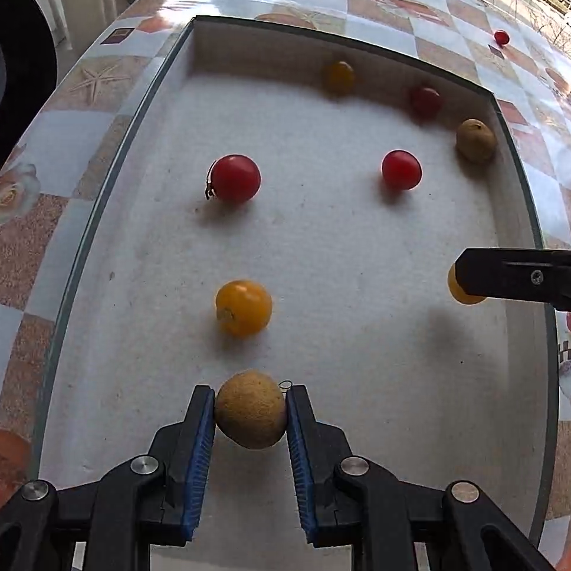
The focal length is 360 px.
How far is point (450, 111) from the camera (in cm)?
20.4
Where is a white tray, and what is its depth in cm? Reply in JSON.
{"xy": [442, 390], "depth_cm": 14.9}
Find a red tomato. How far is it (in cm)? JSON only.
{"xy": [232, 175], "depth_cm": 15.2}
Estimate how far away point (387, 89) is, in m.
0.205
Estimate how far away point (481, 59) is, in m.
0.253
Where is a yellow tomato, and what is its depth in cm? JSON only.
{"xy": [242, 302], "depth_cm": 13.4}
